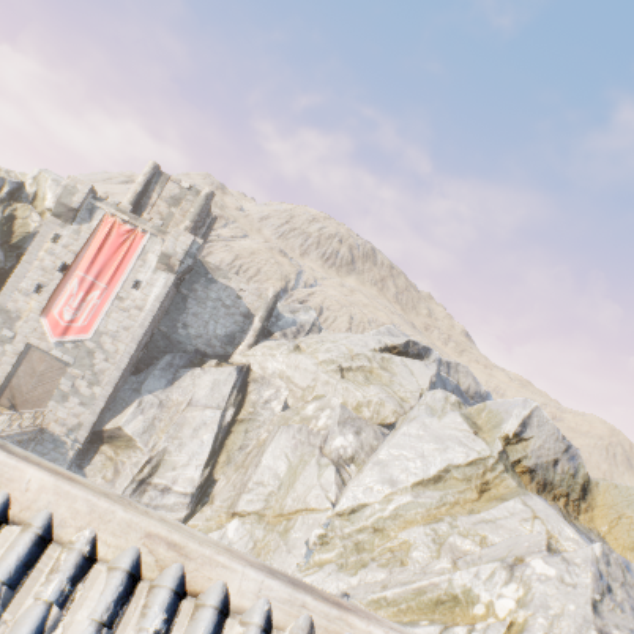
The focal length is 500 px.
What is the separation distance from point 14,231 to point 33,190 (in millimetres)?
4153

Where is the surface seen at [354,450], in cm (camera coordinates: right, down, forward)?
(184, 664, 2555)

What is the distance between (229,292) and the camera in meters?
36.7

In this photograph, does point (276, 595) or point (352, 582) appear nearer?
point (276, 595)

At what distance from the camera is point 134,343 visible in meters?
32.3

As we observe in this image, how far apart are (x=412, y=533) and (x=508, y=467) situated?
5511 millimetres

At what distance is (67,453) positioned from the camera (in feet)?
101

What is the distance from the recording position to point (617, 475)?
64.3 m

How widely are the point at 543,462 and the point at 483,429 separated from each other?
9.60ft

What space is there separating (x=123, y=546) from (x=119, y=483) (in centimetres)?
3048

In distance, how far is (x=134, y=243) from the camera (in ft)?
109

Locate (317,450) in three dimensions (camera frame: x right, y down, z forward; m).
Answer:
(0.03, 6.74, 25.91)

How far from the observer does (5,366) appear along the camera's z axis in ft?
102

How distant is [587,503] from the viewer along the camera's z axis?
78.6ft

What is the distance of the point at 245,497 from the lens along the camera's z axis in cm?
2537

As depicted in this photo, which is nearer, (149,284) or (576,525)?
(576,525)

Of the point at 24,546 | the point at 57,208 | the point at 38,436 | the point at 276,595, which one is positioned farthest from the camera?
the point at 57,208

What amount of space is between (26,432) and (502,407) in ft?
83.6

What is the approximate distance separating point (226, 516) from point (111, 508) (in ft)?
85.1

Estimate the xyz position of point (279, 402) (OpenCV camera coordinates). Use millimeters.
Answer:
(-2367, 5430, 32261)

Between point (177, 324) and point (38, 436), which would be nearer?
point (38, 436)

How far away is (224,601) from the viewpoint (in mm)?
2083

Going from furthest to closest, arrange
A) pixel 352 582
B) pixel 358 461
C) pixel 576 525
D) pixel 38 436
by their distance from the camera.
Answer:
pixel 38 436
pixel 358 461
pixel 576 525
pixel 352 582
